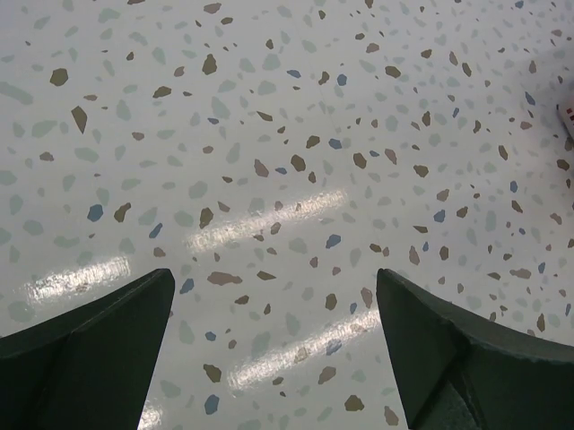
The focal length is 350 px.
1. The spot at (314,128): less than 200 millimetres from camera? Reply YES or NO.
NO
2. From this vantage point, how far off is the spot at (70,379) (mm)? Roughly is fine.
Roughly 78 millimetres.
3. Next: the spot at (366,416) or the spot at (517,318), which is closer to the camera?
That's the spot at (366,416).
4. What's the z-distance of the spot at (49,87) from the camera (mm)? Roughly is fine.
Roughly 319 millimetres.
5. Please tell me the depth of the spot at (188,157) as seen from the camera. Report lengths in mm. Roughly is fine.
Maybe 338 millimetres.
6. Say whether the spot at (349,253) is located less than 200 millimetres from the camera that shot this. Reply YES or NO.
NO
